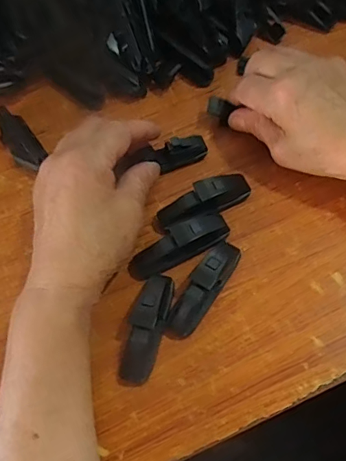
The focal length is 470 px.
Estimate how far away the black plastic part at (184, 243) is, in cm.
34.3
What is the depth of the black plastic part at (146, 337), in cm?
31.9
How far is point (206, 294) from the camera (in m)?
0.32
